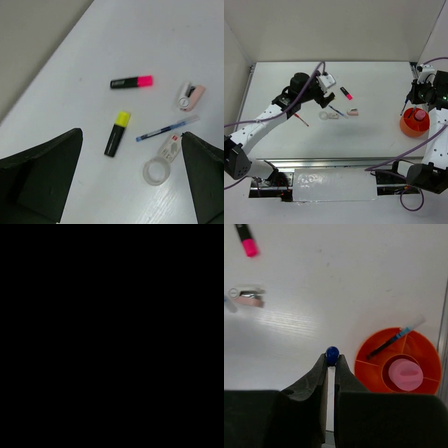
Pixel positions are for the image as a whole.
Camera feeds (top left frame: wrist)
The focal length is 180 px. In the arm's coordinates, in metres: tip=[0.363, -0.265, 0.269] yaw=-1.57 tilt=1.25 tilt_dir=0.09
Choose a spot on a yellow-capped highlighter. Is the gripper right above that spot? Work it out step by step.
Yellow-capped highlighter: pixel (117, 134)
Going straight down, the gripper lands at: (167, 163)
Gap right in the image ≈ -0.106 m
Gap up in the image ≈ 0.065 m
Image right, in the arm's axes = (cos(yaw), sin(yaw)) = (cos(-1.57), sin(-1.57)) = (0.001, -1.000)
Image up, in the arm's axes = (-sin(yaw), cos(yaw)) = (1.000, 0.001)
Move = gap right · image right + gap up · image up = -0.106 · (0.001, -1.000) + 0.065 · (1.000, 0.001) = (0.065, 0.106) m
New position = tip + move = (0.363, -0.265) + (0.065, 0.106) = (0.428, -0.159) m
Distance to move = √(0.065² + 0.106²) = 0.124 m
Lined up (within 0.02 m)? 0.124 ≥ 0.02, so no
